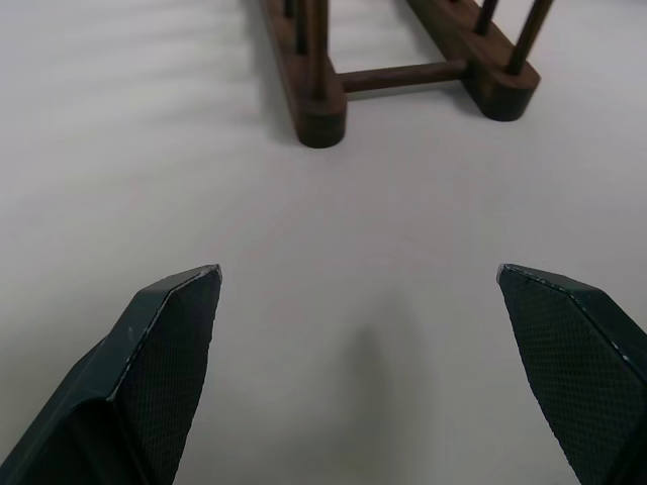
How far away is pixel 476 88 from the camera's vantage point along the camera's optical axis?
21.4 cm

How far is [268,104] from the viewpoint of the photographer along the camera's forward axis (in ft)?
0.697

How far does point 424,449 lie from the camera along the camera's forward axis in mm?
112

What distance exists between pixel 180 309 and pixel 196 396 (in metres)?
0.021

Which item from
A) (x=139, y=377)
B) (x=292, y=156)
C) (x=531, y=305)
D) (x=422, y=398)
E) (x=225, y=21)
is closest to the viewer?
(x=139, y=377)

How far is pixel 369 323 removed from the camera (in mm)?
137

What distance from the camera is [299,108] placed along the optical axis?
0.600ft

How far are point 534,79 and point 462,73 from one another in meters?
0.038

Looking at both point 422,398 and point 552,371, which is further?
point 422,398

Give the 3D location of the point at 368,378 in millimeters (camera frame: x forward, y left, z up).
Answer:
(127, -14, -43)

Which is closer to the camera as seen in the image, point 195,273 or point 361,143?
point 195,273

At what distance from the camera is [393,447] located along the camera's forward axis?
0.373 ft

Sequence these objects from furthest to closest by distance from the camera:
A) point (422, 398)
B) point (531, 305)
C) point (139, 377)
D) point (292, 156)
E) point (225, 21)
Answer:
point (225, 21), point (292, 156), point (422, 398), point (531, 305), point (139, 377)

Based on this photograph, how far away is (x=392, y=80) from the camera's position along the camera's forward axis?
0.210 m

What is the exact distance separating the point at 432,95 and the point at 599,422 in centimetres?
19.2

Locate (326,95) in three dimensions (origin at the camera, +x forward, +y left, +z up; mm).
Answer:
(186, -1, 70)

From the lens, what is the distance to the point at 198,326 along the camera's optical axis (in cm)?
8.6

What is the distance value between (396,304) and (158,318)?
0.091m

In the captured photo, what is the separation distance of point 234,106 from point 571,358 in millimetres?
192

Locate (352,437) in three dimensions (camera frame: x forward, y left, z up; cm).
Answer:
(11.5, -0.8, -5.7)

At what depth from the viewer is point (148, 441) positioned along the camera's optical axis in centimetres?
6.3

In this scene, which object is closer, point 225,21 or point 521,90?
point 521,90

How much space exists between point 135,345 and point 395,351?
8.9 centimetres
